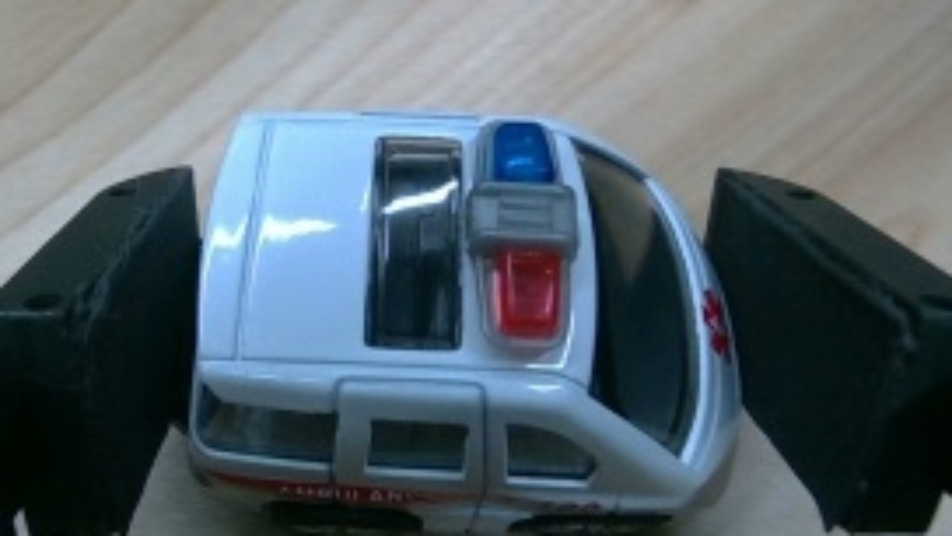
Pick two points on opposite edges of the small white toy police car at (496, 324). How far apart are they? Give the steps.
True size ≈ 5.6 cm
Edges: (201, 324), (726, 324)
Size in the image = 726 - 201 = 525 px
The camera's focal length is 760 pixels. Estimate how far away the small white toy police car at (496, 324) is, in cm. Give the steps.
Distance = focal length * true size / size in the image = 760 * 5.6 / 525 = 8.1 cm
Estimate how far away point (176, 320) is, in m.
0.085
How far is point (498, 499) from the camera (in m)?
0.079
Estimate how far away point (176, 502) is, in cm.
9.9
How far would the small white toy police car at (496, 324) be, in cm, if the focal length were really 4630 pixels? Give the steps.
Distance = focal length * true size / size in the image = 4630 * 5.6 / 525 = 49.4 cm
